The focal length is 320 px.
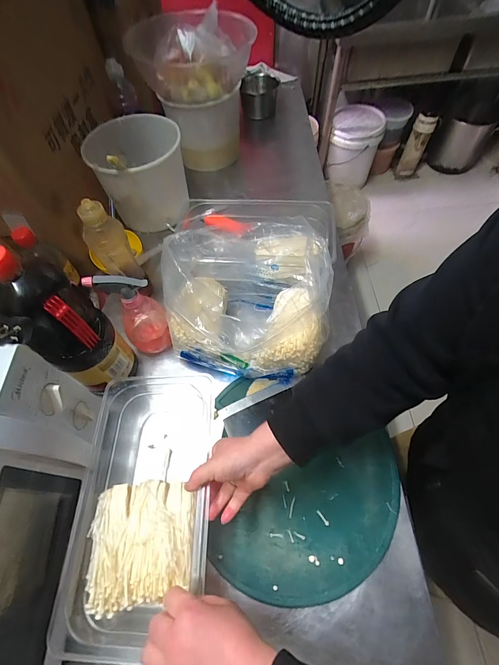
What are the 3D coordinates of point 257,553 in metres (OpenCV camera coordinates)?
(0.012, 0.311, 0.453)

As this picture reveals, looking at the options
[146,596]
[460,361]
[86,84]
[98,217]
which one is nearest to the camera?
[460,361]

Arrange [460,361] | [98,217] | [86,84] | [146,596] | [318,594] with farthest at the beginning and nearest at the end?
1. [86,84]
2. [98,217]
3. [318,594]
4. [146,596]
5. [460,361]

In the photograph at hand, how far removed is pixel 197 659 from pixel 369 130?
6.547ft

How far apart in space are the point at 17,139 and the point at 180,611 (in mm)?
705

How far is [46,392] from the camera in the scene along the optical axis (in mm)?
400

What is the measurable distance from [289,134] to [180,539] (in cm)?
111.7

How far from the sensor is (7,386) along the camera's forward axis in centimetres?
34.1

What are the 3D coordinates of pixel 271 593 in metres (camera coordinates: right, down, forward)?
(0.029, 0.349, 0.431)

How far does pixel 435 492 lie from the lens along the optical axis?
1.474 ft

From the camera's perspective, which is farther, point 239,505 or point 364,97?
point 364,97

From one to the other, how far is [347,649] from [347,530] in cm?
13.0

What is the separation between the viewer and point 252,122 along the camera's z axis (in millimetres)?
985

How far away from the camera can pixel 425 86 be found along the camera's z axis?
60.30 inches

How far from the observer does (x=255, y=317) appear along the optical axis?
2.195 feet

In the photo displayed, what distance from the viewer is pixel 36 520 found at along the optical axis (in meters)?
0.428

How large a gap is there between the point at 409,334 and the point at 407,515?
312 millimetres

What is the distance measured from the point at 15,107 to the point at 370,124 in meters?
1.618

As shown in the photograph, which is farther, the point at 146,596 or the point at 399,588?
the point at 399,588

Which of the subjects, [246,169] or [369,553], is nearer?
[369,553]

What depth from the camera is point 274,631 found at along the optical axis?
16.34 inches

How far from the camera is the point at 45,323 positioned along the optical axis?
0.433 metres

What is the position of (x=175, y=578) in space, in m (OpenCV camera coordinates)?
(-0.087, 0.289, 0.379)
